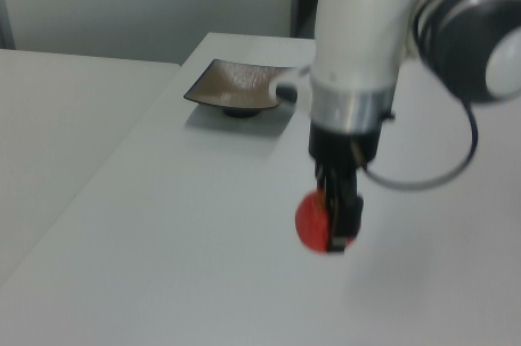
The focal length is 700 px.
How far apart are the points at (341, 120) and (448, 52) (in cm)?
12.8
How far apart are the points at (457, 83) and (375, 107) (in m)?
0.09
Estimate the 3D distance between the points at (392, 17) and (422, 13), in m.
0.04
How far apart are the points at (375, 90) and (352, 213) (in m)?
0.14
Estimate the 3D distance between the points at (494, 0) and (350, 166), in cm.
21.9
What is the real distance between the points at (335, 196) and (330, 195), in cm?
0.7
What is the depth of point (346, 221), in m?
0.77
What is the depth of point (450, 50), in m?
0.61
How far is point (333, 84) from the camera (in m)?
0.70
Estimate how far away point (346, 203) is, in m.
0.75
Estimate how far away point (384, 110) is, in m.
0.71
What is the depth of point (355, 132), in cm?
74.6
